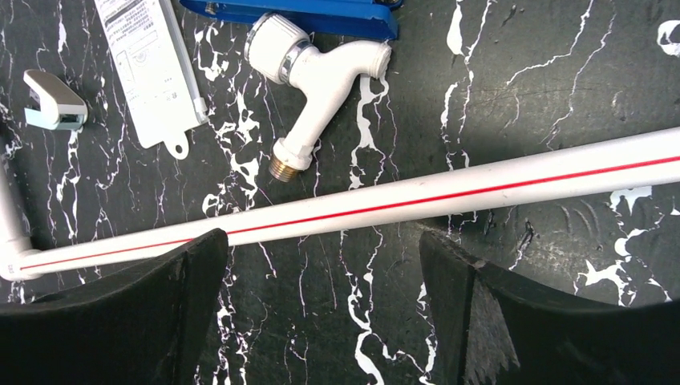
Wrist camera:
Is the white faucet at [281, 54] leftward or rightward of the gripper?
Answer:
left
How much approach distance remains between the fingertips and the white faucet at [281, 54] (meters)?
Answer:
0.118
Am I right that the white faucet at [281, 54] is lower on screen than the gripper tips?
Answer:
no
